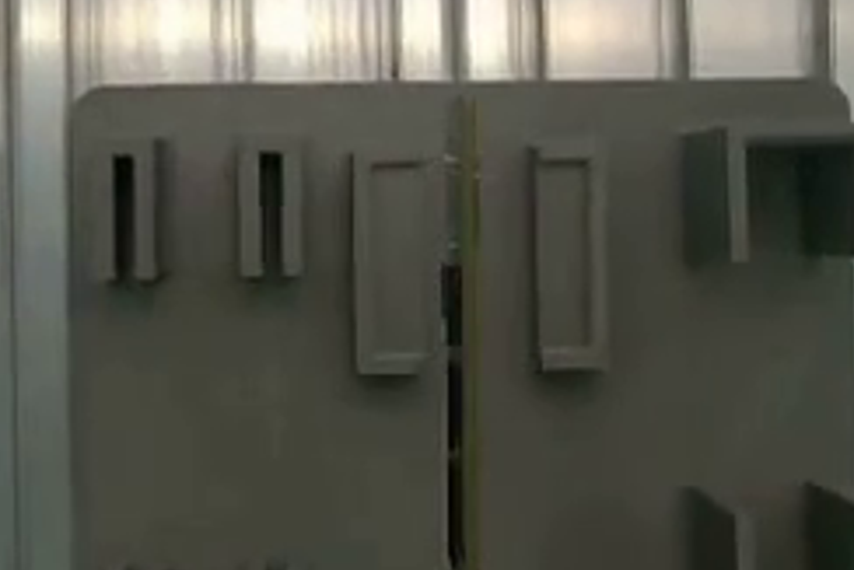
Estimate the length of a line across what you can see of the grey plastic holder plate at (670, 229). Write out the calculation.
Real size: about 20.5 cm
Opposite edges: (73, 449), (850, 437)
Size in the image = sqrt((850 - 73)^2 + (449 - 437)^2) = 777 px
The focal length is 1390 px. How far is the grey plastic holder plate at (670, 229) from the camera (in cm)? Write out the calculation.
Depth = focal length * real size / size in the image = 1390 * 20.5 / 777 = 36.7 cm
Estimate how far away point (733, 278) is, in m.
0.37
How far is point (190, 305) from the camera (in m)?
0.36
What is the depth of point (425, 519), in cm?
36.3
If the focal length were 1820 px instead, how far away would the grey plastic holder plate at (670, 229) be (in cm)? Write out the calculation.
Depth = focal length * real size / size in the image = 1820 * 20.5 / 777 = 48.0 cm
